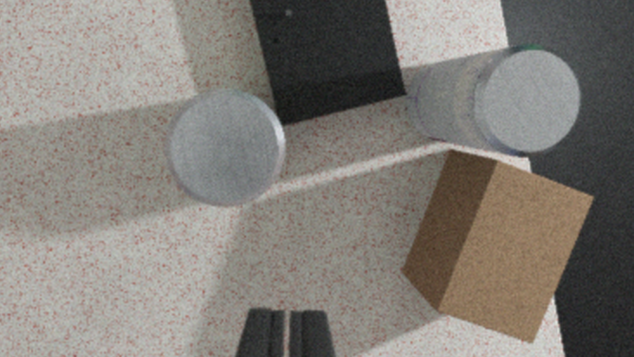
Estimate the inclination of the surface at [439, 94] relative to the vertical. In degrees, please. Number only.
0
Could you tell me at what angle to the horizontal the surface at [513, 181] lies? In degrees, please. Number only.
0
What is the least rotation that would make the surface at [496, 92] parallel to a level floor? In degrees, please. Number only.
0
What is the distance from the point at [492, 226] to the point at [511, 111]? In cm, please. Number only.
9
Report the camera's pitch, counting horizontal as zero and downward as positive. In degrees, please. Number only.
77
